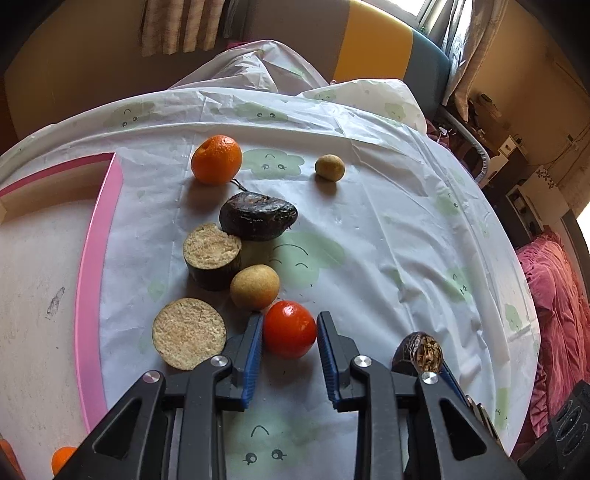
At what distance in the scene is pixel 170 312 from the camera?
9.3cm

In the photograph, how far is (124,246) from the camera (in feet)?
0.410

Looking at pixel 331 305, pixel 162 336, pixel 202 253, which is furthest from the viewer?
pixel 331 305

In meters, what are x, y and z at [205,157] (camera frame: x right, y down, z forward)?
(-0.061, -0.073, 0.145)

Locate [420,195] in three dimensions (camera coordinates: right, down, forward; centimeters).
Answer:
(16.0, -7.7, 23.8)

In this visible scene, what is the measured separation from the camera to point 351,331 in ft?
0.449

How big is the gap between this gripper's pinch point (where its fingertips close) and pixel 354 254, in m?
0.073

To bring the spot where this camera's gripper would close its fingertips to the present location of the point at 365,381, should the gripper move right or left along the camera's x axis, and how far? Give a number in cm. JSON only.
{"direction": "right", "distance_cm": 2.7}

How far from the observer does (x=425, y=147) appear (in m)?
0.311

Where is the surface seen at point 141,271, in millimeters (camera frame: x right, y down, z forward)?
(-94, 8, 122)

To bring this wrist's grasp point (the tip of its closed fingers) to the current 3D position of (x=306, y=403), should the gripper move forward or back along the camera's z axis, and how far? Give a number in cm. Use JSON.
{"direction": "back", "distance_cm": 2.2}

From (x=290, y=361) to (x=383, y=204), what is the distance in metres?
0.171

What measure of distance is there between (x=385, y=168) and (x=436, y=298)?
158 millimetres

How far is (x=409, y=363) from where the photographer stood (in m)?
0.111

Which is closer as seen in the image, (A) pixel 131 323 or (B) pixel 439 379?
(B) pixel 439 379

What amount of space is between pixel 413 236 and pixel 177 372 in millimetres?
222

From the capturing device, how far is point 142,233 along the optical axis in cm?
13.4

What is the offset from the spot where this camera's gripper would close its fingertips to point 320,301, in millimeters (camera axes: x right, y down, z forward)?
(20, -7, 12)

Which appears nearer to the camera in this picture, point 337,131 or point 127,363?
point 127,363

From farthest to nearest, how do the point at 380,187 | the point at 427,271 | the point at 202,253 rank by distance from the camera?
the point at 380,187 > the point at 427,271 > the point at 202,253

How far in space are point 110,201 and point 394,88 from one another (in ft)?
2.067

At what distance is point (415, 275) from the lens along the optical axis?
17.4 cm

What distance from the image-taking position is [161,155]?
0.170 m

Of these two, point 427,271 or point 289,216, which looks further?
point 427,271

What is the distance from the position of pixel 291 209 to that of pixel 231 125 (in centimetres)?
14.2

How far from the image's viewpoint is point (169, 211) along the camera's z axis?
5.81 inches

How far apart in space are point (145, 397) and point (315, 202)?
175 millimetres
